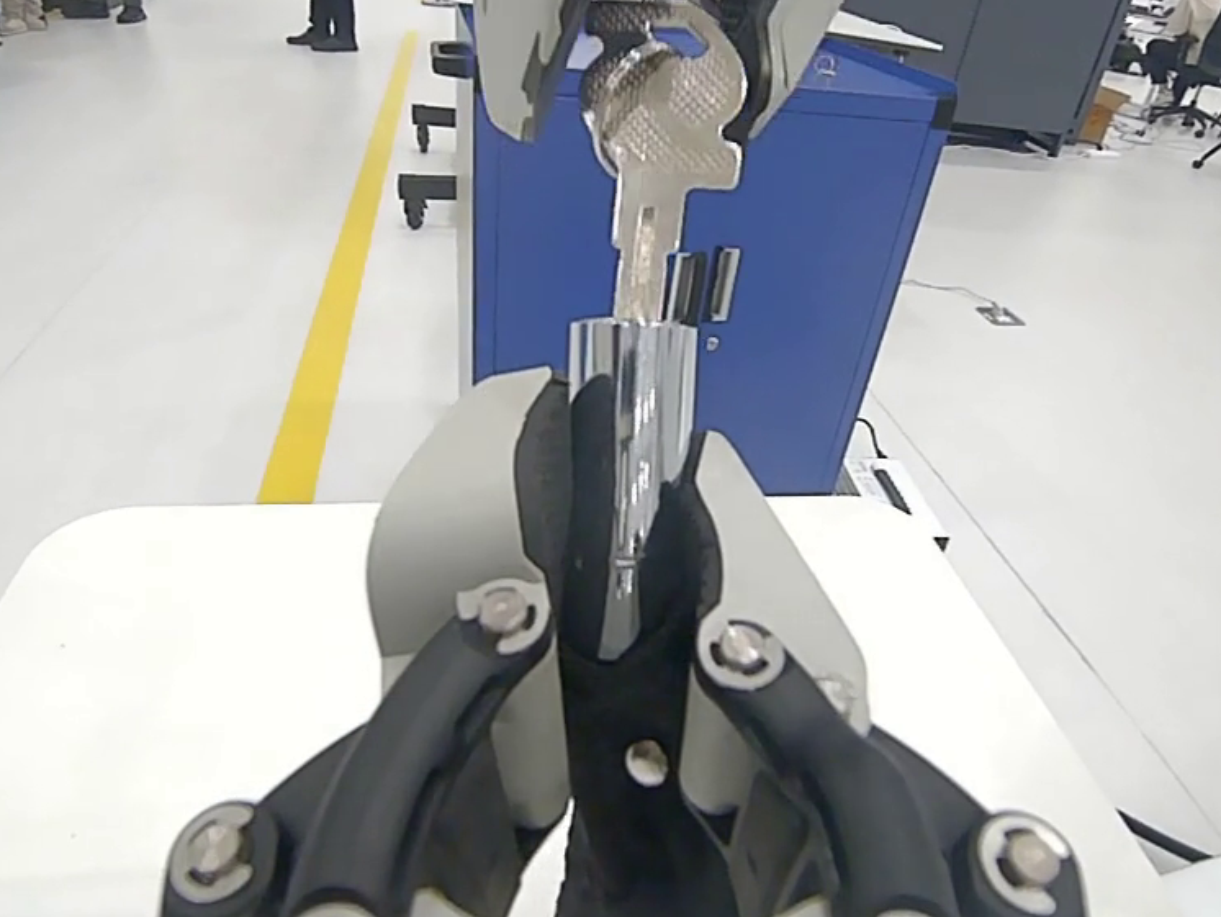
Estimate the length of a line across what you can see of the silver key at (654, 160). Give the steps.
Actual size ≈ 2.1 cm
Opposite edges: (601, 160), (740, 160)
Size in pixels = 740 - 601 = 139 px
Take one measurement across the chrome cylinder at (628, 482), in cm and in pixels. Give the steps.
Actual size ≈ 4.6 cm
Opposite edges: (622, 653), (634, 321)
Size in pixels = √((634 - 622)² + (653 - 321)²) = 332 px
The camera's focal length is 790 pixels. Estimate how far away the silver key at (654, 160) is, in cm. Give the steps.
Distance from the camera = focal length · actual size / size in pixels = 790 · 2.1 / 139 = 11.9 cm
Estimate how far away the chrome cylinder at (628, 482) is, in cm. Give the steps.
Distance from the camera = focal length · actual size / size in pixels = 790 · 4.6 / 332 = 10.9 cm
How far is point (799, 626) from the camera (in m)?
0.091
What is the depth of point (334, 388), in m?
1.724
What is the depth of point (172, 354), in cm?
176.7
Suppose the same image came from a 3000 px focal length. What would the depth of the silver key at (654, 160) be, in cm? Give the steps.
Distance from the camera = focal length · actual size / size in pixels = 3000 · 2.1 / 139 = 45.3 cm
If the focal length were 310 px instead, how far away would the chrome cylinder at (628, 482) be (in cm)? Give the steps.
Distance from the camera = focal length · actual size / size in pixels = 310 · 4.6 / 332 = 4.3 cm
